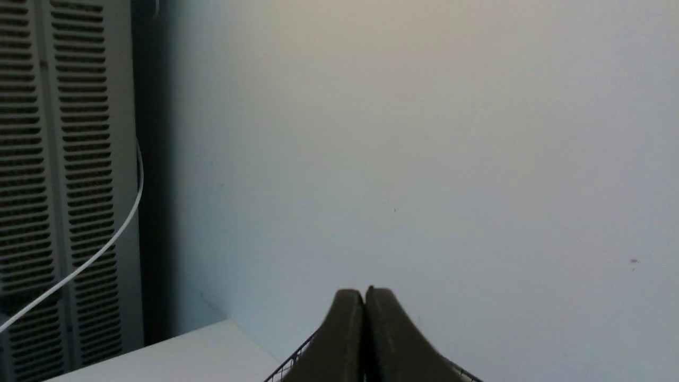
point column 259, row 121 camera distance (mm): 793
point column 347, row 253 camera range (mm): 680
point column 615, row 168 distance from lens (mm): 415
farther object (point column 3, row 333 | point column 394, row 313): point column 3, row 333
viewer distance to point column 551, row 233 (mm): 462
